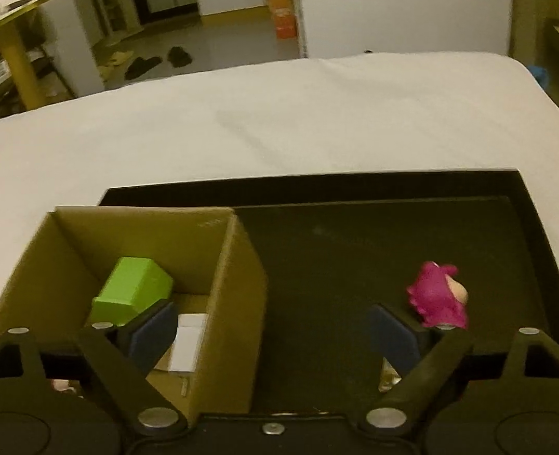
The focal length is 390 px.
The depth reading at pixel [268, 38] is 195.8 cm.
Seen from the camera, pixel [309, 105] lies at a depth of 49.4 cm.
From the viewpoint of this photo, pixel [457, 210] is 31.1 cm away.
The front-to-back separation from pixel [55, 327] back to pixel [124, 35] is 232.8 cm.
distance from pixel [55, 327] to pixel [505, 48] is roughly 172.4 cm
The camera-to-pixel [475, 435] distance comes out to 4.9 cm.
